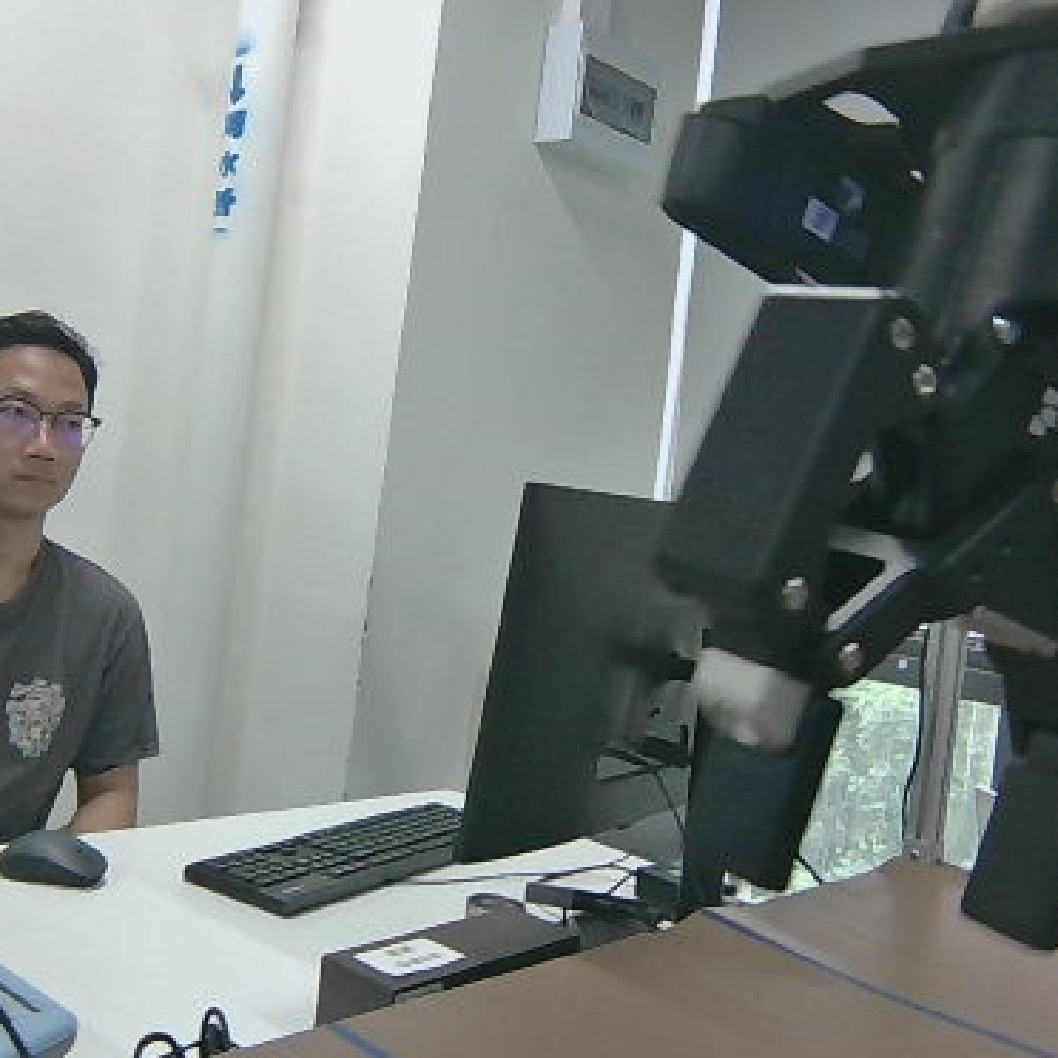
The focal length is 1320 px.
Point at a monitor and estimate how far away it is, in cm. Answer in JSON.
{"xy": [581, 752], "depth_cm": 116.6}
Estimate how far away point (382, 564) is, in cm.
238.8
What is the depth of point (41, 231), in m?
2.426
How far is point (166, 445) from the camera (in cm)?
264.4
